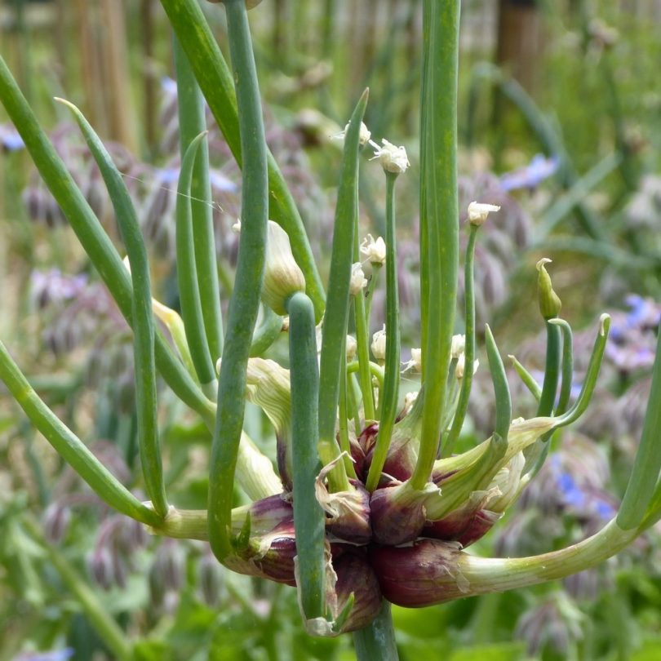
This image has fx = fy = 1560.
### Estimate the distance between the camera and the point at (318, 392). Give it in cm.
Looks like 34.4cm.

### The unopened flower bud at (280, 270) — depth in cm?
35.0cm.

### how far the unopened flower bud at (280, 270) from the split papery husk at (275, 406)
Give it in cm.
Around 5.0cm, point to point.

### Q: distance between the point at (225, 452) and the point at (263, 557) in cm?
Somewhere around 2.9cm.

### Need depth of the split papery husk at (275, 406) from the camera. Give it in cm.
About 38.8cm from the camera.

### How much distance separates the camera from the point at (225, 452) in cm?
Looks like 34.9cm.

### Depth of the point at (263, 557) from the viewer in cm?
Roughly 36.1cm.

